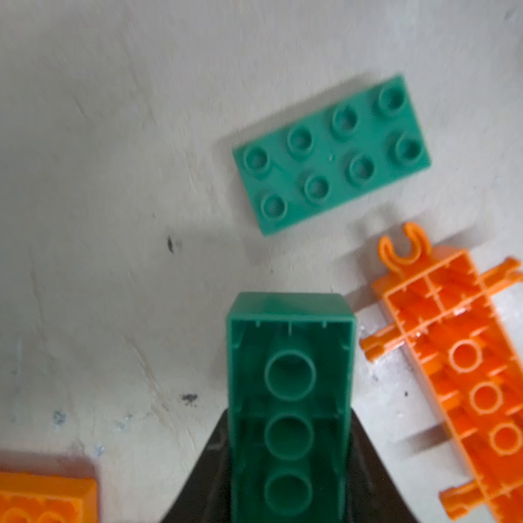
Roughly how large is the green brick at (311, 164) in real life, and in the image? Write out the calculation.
Physical span ≈ 6.3 cm
Edges: (247, 192), (416, 119)
Span in the image = √((416 − 247)² + (192 − 119)²) = 184 px
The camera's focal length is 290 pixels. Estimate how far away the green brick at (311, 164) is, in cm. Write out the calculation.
Distance from the camera = focal length × physical span / span in the image = 290 × 6.3 / 184 = 9.9 cm
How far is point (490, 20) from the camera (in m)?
0.113
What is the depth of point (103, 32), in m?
0.122
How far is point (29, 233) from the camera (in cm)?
13.0
